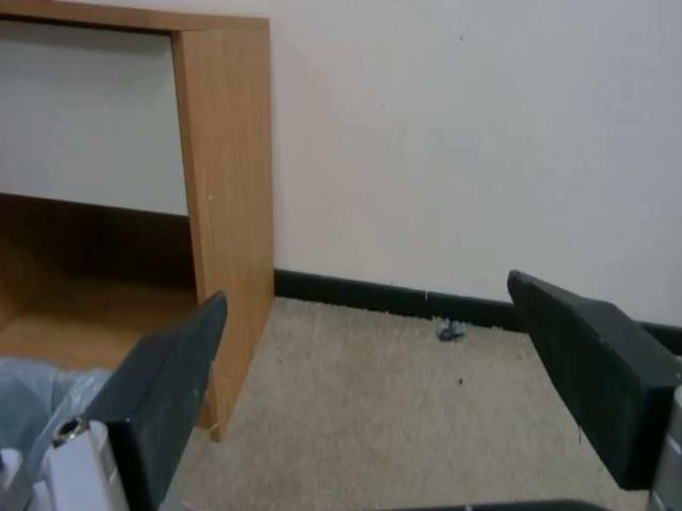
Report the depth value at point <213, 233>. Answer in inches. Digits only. 18.7
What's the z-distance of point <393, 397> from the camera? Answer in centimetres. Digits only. 63.9
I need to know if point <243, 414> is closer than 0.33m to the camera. no
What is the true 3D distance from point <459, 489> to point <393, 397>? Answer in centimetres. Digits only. 15.7
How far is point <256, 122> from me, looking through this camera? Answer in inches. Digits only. 24.3
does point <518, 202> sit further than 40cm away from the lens yes
